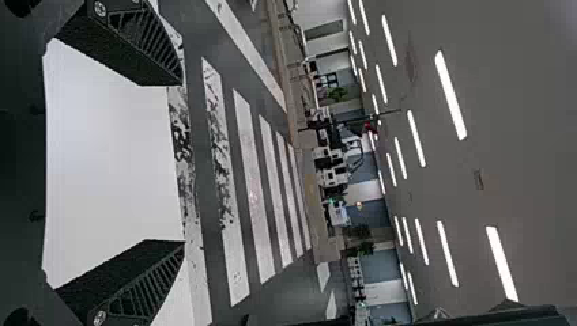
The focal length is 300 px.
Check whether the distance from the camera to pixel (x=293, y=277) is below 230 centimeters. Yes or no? No
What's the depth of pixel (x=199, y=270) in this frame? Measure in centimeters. Roughly 201.6 centimeters
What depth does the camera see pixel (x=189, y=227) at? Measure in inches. Roughly 79.4 inches
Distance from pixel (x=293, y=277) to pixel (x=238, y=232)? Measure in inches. Roughly 75.6 inches
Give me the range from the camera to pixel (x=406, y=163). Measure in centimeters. Roughly 796.6 centimeters
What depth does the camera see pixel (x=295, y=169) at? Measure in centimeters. Roughly 641.4 centimeters
